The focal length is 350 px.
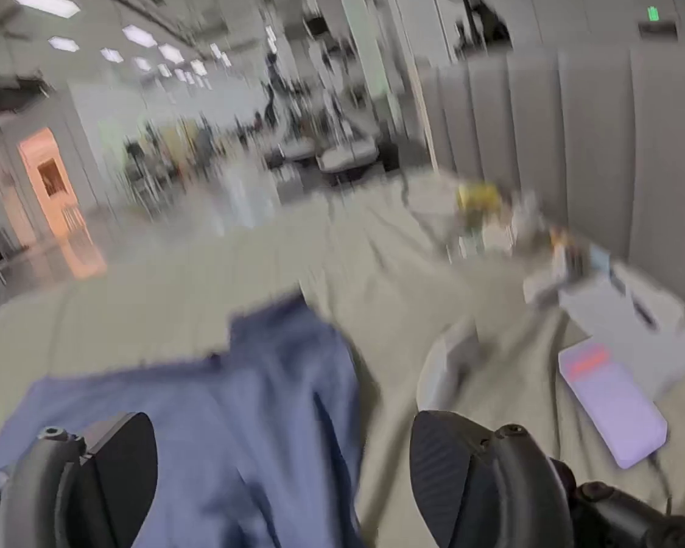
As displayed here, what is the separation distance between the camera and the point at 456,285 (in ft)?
1.957

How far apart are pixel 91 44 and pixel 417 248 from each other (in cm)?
774.6

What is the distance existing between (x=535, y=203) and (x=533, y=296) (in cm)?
28.1

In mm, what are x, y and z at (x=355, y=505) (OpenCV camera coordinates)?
(21, 227, 295)

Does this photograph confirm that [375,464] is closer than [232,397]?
Yes

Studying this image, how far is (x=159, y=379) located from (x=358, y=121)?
9.573 feet

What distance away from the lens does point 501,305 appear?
1.710 ft

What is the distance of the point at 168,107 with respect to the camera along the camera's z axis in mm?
5671

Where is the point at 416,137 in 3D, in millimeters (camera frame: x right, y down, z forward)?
(891, -1547, 3745)

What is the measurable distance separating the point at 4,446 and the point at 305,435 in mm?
565

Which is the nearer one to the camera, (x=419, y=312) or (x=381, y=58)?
(x=419, y=312)

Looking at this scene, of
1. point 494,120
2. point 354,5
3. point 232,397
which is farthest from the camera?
point 354,5

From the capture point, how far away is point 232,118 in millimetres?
6086

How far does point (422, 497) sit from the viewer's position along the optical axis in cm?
8.1

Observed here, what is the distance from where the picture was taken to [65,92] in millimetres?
4567

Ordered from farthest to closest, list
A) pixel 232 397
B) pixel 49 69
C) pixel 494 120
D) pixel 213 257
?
1. pixel 49 69
2. pixel 213 257
3. pixel 494 120
4. pixel 232 397

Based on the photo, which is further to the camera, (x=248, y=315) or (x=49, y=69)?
(x=49, y=69)

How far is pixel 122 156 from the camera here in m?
5.495

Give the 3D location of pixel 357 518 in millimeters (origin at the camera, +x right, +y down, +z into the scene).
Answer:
(23, 234, 281)

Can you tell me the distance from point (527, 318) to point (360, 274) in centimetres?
34.1

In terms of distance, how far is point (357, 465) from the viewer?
33.7cm

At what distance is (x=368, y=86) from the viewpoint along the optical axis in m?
3.747

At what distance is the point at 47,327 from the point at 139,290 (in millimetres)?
344
